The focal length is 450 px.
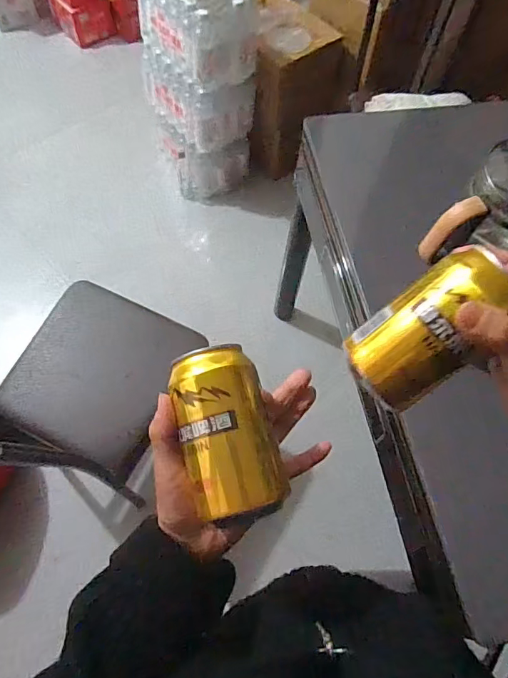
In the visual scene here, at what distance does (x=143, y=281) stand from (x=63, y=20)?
57.65 inches

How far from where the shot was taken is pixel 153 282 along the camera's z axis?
6.885ft

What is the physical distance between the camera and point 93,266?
80.59 inches

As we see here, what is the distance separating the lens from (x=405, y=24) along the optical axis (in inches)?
56.88

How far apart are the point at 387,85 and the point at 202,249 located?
996 mm

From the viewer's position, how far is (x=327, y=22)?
158.2 centimetres

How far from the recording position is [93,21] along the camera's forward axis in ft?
7.481

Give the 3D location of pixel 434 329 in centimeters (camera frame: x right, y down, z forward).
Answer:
(11.3, -0.6, 28.0)

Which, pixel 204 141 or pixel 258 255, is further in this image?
pixel 258 255

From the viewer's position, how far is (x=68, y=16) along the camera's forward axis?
2.242 meters

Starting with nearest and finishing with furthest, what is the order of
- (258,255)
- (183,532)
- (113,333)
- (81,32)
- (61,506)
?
(183,532) → (113,333) → (61,506) → (258,255) → (81,32)

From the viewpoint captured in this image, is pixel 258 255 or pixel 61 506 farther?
pixel 258 255

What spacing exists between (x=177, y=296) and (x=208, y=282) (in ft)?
0.526

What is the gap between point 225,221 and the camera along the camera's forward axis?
1.977m

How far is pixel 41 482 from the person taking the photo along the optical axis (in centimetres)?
131.0

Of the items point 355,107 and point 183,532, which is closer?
point 183,532

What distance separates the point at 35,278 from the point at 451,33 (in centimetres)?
179.5

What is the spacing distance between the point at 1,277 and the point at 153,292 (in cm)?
61.7

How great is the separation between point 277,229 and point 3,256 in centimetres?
115.4

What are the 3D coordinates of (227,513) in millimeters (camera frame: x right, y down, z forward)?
(-17, 114, 296)

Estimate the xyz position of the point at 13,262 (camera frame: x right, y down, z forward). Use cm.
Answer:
(-100.4, -31.7, 190.2)

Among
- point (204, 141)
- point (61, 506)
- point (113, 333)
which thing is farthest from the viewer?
point (204, 141)

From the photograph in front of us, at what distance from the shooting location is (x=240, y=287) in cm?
207.9
